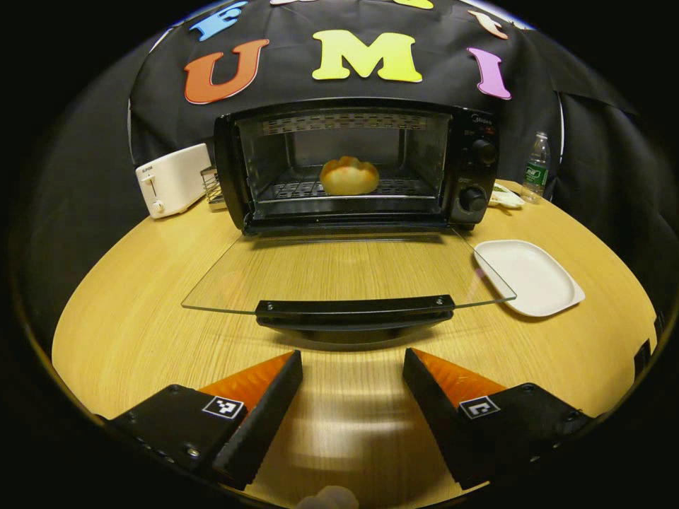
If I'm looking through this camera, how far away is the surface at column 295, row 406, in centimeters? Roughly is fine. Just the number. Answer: 12
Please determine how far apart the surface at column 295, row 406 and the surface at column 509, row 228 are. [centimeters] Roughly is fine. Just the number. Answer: 38
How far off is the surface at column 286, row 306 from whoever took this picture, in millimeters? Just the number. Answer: 146
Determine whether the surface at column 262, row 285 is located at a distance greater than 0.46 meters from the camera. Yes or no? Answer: no
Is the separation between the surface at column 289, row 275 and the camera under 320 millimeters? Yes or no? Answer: yes
